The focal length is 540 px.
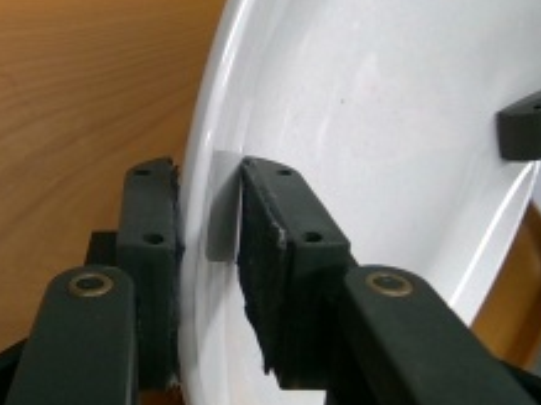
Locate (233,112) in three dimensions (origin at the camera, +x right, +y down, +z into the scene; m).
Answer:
(-0.007, -0.017, 0.101)

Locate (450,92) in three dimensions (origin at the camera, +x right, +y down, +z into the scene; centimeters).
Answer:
(5.9, -3.7, 19.5)

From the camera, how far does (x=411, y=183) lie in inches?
7.71

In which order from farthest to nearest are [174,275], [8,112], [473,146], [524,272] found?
[524,272], [473,146], [8,112], [174,275]

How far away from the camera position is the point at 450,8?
0.179m

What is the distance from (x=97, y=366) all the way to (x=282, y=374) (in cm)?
3.5

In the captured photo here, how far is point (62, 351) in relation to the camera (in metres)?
0.057

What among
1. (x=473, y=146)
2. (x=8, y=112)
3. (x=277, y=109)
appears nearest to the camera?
(x=277, y=109)

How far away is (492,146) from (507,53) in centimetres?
3.5

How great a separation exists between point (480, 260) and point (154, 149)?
0.140 meters

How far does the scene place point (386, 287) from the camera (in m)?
0.078

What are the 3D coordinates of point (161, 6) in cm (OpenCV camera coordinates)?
(-4.7, -8.4, 22.6)

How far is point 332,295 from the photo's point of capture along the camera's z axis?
81 millimetres

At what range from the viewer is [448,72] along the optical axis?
0.626 feet

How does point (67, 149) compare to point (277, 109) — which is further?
point (67, 149)

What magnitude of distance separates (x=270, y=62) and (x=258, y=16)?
17mm

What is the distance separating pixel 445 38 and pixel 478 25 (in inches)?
0.63

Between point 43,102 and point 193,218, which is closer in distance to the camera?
point 193,218

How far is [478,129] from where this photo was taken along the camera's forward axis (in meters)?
0.213

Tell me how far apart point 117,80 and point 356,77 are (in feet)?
0.289

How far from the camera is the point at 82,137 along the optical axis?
17.2 centimetres

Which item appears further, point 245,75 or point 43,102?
point 43,102

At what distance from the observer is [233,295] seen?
0.354 ft
